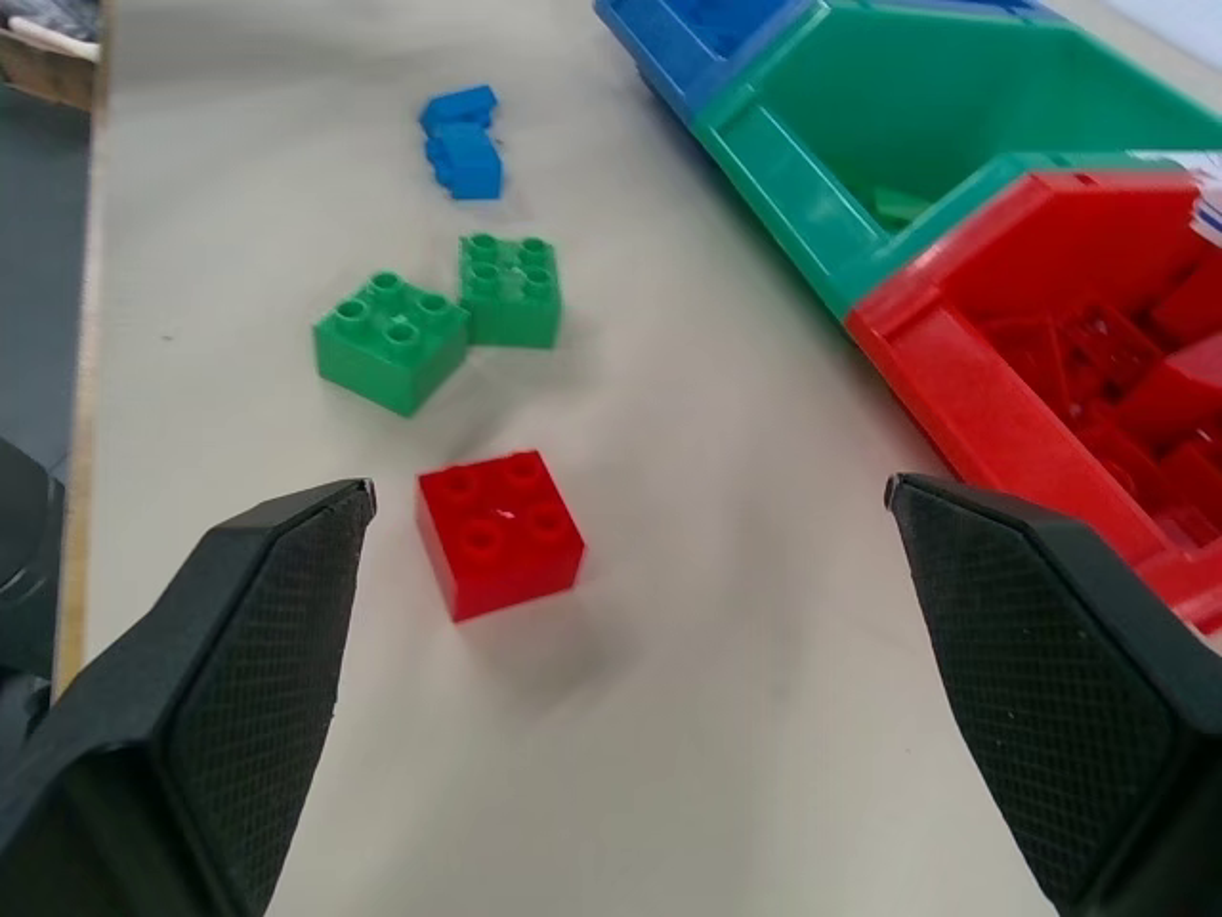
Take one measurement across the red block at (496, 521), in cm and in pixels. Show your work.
Actual span ≈ 3.5 cm
Edges: (479, 461), (521, 602)
Apparent span = sqrt((521 - 479)^2 + (602 - 461)^2) = 147 px
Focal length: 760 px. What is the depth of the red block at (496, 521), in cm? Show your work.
Distance from the camera = focal length * actual span / apparent span = 760 * 3.5 / 147 = 18.1 cm
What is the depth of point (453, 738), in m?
0.16
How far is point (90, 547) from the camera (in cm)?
17.3
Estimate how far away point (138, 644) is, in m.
0.06
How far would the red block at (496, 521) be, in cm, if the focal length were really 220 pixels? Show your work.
Distance from the camera = focal length * actual span / apparent span = 220 * 3.5 / 147 = 5.2 cm
